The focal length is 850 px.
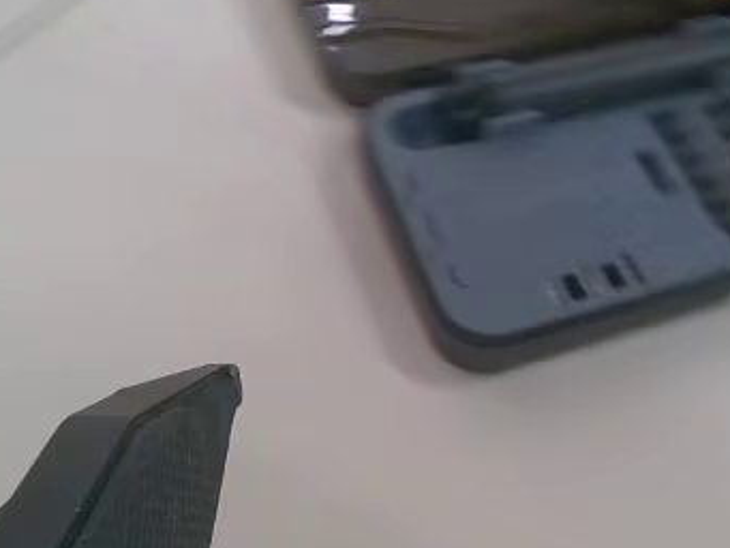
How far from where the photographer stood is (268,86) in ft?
0.816

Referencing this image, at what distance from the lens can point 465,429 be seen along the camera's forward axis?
0.188 meters

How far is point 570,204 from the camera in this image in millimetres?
216

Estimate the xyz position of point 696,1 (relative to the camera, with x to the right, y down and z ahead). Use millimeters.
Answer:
(104, -86, 262)

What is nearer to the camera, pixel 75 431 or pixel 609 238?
pixel 75 431

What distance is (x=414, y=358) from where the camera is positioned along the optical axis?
0.199m

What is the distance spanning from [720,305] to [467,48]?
0.103 metres

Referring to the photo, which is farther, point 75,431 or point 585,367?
point 585,367

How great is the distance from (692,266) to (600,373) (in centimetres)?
3.8

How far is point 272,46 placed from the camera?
25.8cm

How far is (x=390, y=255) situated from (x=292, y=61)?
0.075 m

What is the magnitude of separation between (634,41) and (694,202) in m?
0.061

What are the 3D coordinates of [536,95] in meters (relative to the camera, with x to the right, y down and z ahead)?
(0.047, -0.049, 0.232)

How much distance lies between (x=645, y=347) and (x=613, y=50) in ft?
0.312

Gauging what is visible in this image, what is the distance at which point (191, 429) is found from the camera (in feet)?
0.285

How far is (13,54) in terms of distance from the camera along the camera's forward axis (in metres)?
0.256

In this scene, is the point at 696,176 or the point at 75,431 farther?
the point at 696,176

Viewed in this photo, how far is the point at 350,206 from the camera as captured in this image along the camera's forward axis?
0.225m

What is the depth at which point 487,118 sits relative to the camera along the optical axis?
0.229 m

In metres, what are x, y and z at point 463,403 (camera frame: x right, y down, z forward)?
(0.023, 0.030, 0.192)

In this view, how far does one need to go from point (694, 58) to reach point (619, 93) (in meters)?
0.027
